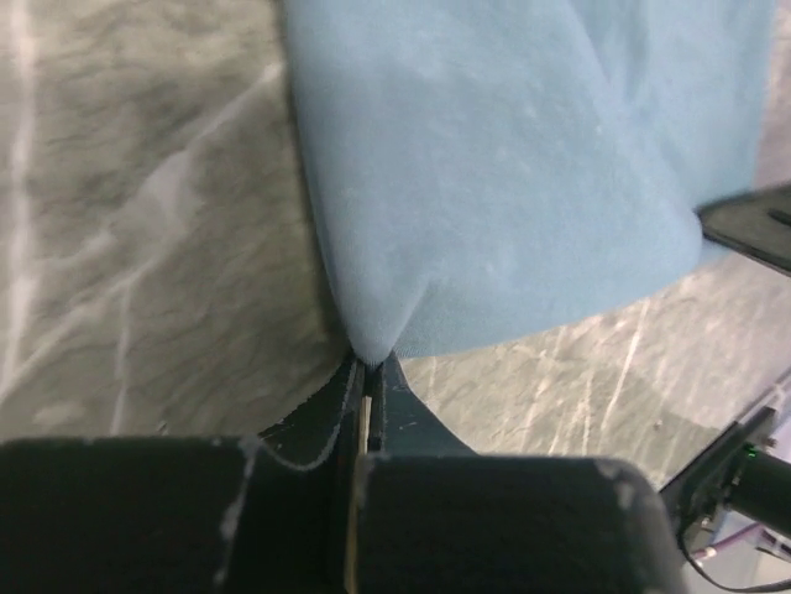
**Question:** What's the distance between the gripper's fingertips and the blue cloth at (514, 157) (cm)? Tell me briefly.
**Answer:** The Euclidean distance from the gripper fingertips to the blue cloth at (514, 157) is 8.6 centimeters.

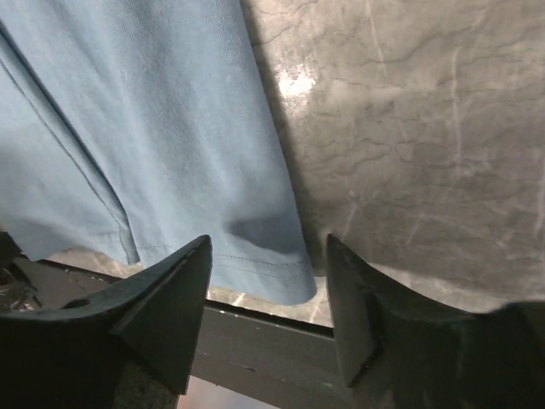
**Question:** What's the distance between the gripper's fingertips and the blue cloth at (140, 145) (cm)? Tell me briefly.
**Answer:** The Euclidean distance from the gripper fingertips to the blue cloth at (140, 145) is 7.2 centimeters.

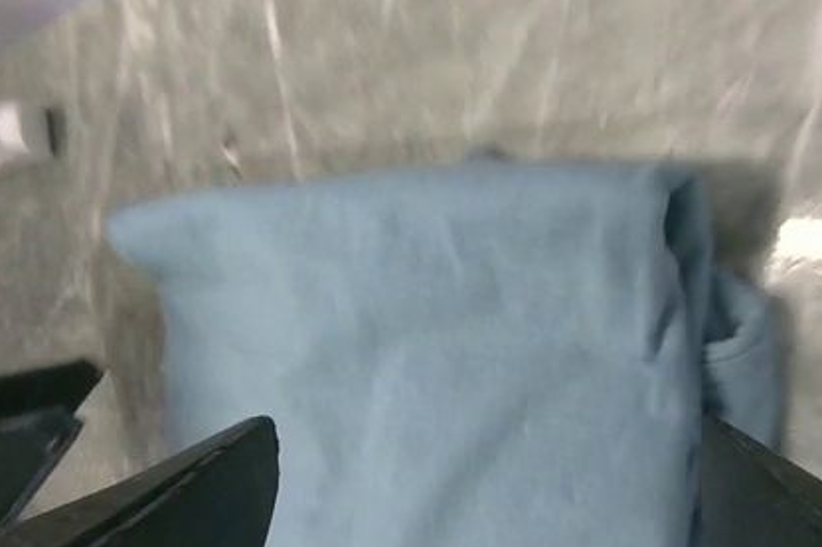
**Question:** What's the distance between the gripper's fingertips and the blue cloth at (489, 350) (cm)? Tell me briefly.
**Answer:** The Euclidean distance from the gripper fingertips to the blue cloth at (489, 350) is 5.9 centimeters.

